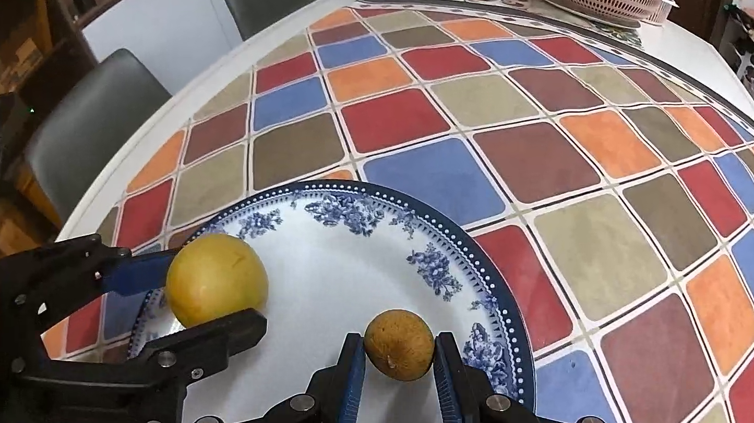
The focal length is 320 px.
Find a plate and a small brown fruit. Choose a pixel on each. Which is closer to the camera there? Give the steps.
Plate: pixel (346, 253), depth ≈ 16.3 cm
Small brown fruit: pixel (398, 338), depth ≈ 11.0 cm
Depths: 11.0 < 16.3
Answer: small brown fruit
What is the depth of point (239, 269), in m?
0.12
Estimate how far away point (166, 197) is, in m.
0.22
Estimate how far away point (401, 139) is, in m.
0.21
